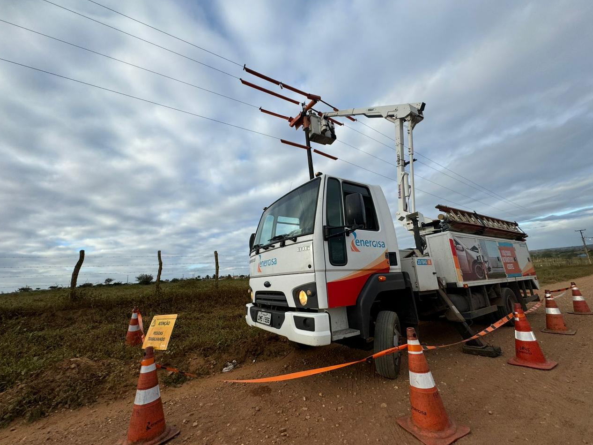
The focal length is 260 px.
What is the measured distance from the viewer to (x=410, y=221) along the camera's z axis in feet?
19.4

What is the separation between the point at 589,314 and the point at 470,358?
5247 mm

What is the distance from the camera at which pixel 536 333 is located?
5.45 meters

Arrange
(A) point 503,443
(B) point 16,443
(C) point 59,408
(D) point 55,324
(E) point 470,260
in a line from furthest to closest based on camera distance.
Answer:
(D) point 55,324
(E) point 470,260
(C) point 59,408
(B) point 16,443
(A) point 503,443

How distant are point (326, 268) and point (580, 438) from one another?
2.52 metres

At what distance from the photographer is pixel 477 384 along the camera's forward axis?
10.9 feet

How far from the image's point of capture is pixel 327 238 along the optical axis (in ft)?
10.5

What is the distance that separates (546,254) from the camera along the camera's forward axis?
68.6m

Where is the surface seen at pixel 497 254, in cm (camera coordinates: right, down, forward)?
(469, 76, 608)

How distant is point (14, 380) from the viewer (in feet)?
12.1

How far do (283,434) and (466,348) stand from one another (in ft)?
12.3

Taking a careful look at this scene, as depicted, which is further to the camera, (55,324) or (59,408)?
(55,324)

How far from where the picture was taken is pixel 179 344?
16.6ft

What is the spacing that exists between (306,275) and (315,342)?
714 mm

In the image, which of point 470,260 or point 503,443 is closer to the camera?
point 503,443

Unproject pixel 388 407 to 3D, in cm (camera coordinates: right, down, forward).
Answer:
(100, 201, 284)

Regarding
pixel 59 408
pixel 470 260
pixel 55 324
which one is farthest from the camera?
pixel 55 324

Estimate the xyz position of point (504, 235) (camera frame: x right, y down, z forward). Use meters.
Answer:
(5.47, 0.34, 6.86)

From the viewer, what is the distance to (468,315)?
474 cm

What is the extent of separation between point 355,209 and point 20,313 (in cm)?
923

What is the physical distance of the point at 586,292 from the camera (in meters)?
11.0

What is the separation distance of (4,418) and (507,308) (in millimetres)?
8878

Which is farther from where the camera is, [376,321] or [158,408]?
[376,321]
